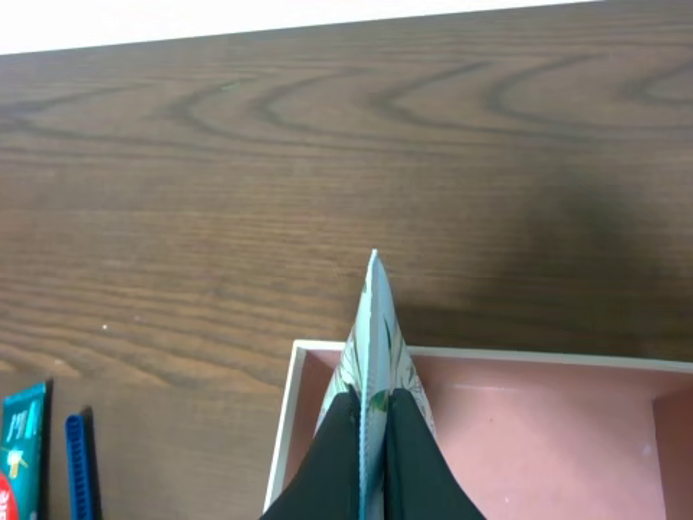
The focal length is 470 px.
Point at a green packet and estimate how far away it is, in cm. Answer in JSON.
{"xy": [23, 405], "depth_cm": 33.5}
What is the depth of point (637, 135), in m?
0.342
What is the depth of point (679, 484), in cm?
23.0
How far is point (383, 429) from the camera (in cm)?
8.1
